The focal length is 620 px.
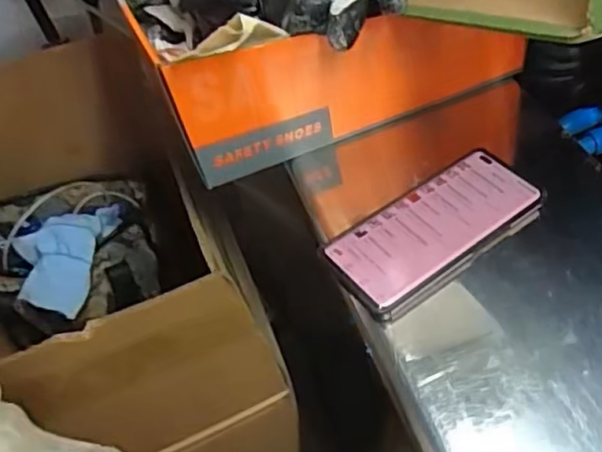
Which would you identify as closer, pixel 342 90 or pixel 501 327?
pixel 501 327

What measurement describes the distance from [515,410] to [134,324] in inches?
12.25

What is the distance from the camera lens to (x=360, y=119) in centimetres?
55.2

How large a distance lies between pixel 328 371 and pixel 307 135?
26.30 inches

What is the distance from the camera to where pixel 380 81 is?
1.733ft

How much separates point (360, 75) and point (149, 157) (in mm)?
492

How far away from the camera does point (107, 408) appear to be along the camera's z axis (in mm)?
570

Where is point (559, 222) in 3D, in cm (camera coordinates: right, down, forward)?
(20.1, -0.3, 45.3)

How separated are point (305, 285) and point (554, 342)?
0.693 metres

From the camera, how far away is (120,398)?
1.869ft

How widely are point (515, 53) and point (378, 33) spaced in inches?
6.30

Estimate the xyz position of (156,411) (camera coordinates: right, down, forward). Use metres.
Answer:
(-0.121, 0.166, 0.597)

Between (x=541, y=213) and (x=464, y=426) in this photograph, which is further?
(x=541, y=213)

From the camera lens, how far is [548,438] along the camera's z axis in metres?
0.339

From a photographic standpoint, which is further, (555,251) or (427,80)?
(427,80)

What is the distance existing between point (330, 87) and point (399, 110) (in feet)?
0.240

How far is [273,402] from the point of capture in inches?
26.03

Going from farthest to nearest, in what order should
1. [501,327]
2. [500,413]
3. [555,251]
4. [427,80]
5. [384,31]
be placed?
1. [427,80]
2. [384,31]
3. [555,251]
4. [501,327]
5. [500,413]

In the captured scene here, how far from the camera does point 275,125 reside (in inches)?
20.28

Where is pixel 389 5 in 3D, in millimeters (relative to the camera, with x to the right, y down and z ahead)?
(62, -149, 420)

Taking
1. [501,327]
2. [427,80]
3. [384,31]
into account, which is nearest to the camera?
[501,327]

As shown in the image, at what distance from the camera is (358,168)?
0.570m

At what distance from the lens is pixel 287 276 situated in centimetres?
104.9
